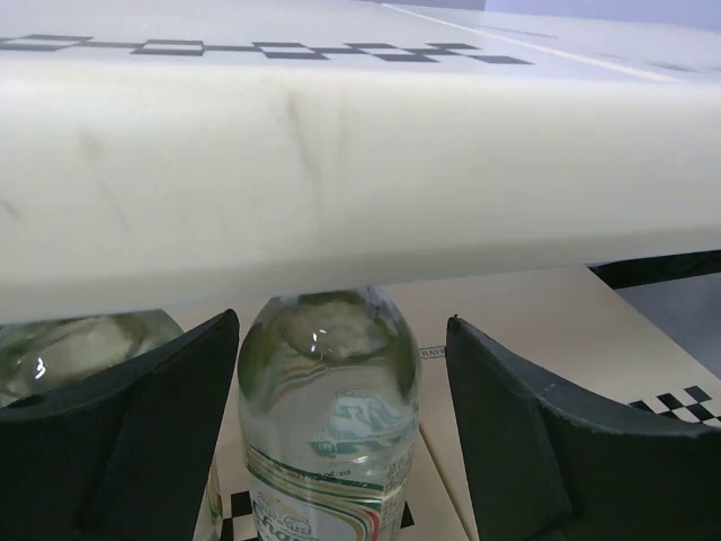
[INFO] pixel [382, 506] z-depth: 6 inches
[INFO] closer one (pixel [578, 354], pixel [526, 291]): pixel [578, 354]
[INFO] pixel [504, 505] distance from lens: 4 inches
